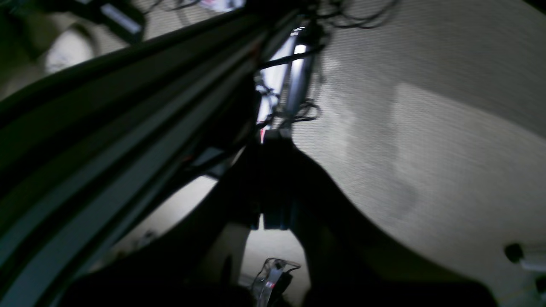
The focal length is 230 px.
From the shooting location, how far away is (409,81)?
0.540m

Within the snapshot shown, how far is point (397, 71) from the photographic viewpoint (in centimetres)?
53.4

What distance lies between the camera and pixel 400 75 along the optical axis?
53.8cm

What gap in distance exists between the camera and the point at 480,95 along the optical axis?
0.521 metres

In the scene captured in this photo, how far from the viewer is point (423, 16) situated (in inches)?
18.28

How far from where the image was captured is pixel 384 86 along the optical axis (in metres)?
0.559
